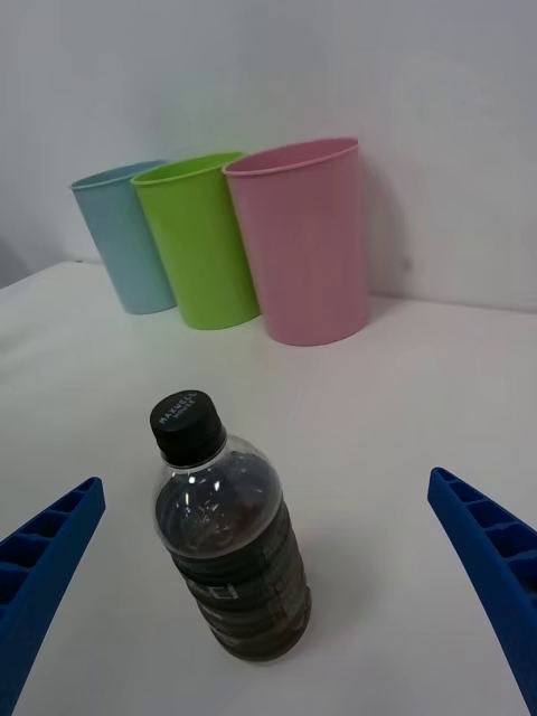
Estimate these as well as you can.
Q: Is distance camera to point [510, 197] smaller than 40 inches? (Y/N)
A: Y
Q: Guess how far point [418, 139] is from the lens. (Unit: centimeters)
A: 51 centimeters
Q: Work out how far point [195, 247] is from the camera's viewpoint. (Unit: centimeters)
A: 59 centimeters
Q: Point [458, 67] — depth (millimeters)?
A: 453 millimeters
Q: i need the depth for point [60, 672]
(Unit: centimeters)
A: 29 centimeters
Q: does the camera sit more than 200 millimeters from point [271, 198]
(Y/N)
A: Y
